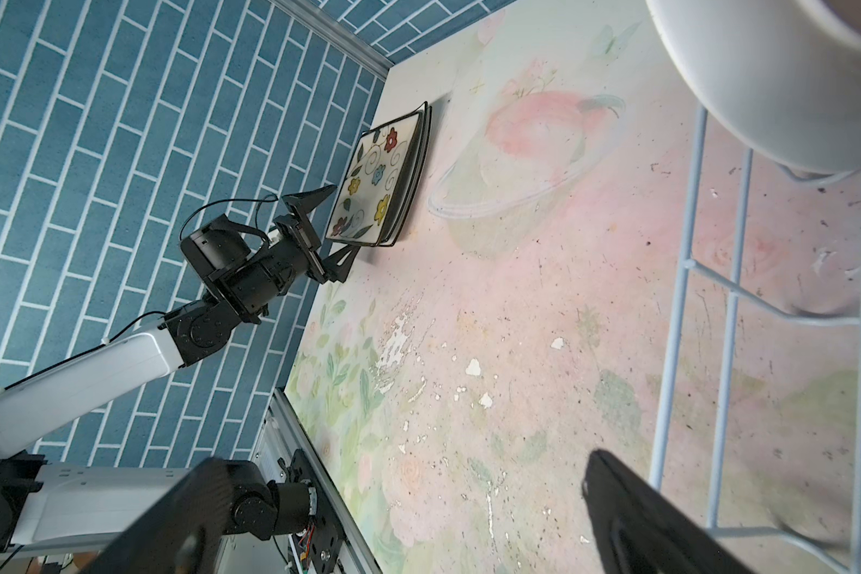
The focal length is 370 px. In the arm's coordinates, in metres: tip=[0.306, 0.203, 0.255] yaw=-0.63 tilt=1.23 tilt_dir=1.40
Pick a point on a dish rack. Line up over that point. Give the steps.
Dish rack: at (752, 529)
Spot straight below the gripper: (709, 487)
Error right in the picture ≈ 0.013 m
Error up in the picture ≈ -0.020 m
Picture right, in the arm's axes = (cos(yaw), sin(yaw)) = (cos(-0.63), sin(-0.63)) = (0.808, -0.589)
Picture up, in the arm's axes = (-sin(yaw), cos(yaw)) = (0.589, 0.808)
Move = error right × picture right + error up × picture up = 0.013 × (0.808, -0.589) + (-0.020) × (0.589, 0.808) = (-0.001, -0.024) m
Target = tip + move = (0.306, 0.203) + (-0.001, -0.024) = (0.305, 0.179) m
Length of the move = √((-0.001)² + (-0.024)²) = 0.024 m
Lined up before moving (within 0.02 m)? 0.024 ≥ 0.02, so no
